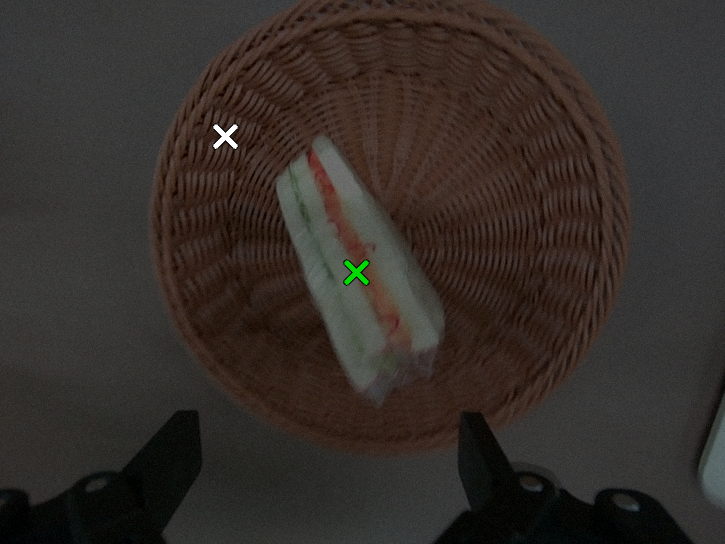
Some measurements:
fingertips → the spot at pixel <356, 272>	3 in.
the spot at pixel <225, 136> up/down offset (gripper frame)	5 in up.
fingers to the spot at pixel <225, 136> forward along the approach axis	5 in.
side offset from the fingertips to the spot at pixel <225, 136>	3 in left.
